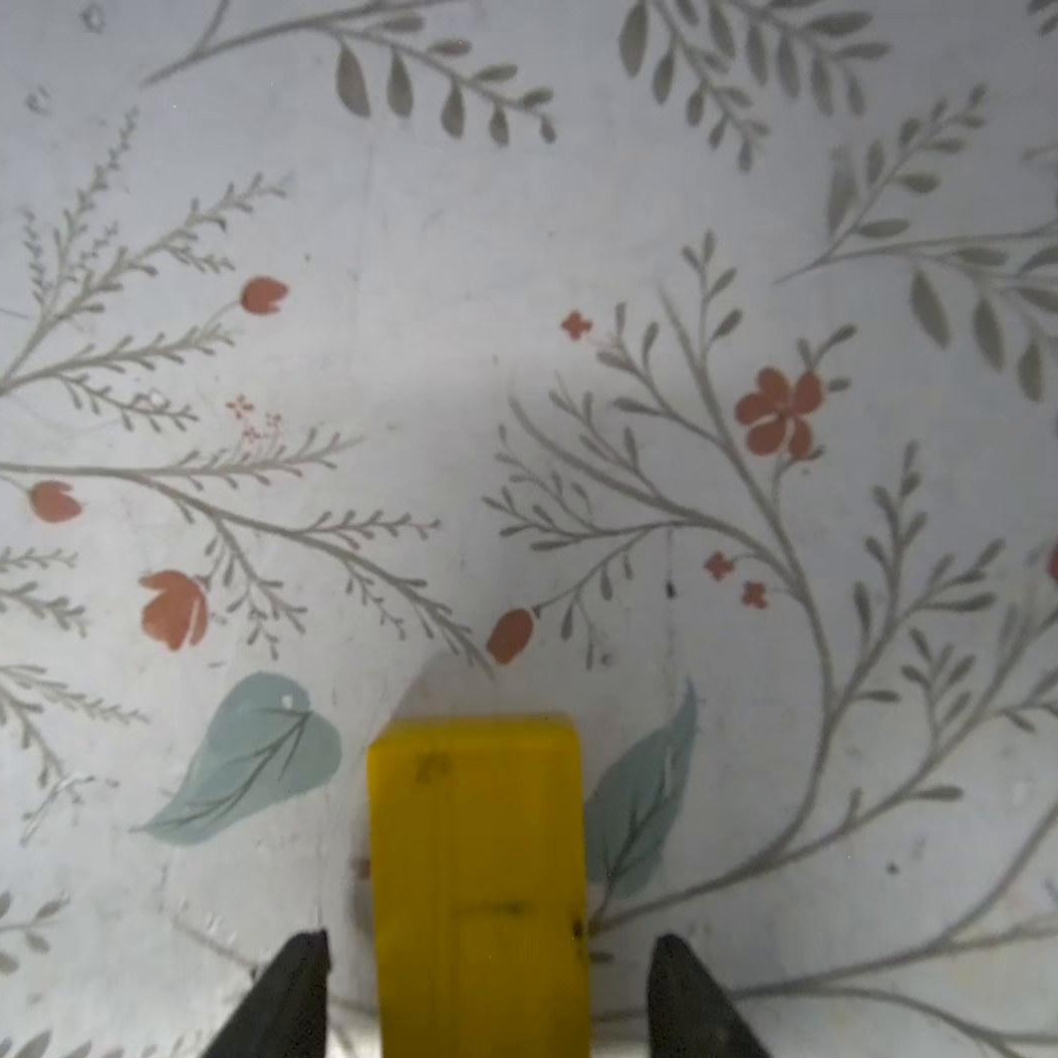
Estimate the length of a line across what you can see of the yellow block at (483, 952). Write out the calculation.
Real span ≈ 2.9 cm
Opposite edges: (378, 957), (587, 949)
Span in the image = √((587 - 378)² + (957 - 949)²) = 209 px
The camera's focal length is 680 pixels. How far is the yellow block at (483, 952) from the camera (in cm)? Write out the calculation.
Depth = focal length · real span / span in the image = 680 · 2.9 / 209 = 9.4 cm
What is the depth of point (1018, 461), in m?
0.100
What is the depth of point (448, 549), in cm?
10.4
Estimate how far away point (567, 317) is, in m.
0.102
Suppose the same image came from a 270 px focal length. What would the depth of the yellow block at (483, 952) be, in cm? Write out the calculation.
Depth = focal length · real span / span in the image = 270 · 2.9 / 209 = 3.7 cm
